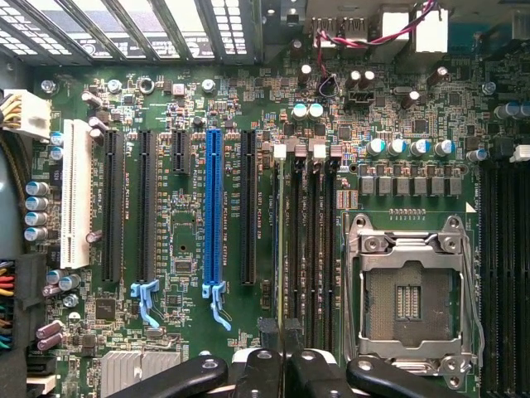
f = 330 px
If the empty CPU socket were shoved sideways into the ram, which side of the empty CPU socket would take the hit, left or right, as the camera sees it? Left.
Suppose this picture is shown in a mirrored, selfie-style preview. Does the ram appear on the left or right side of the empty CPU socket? Right.
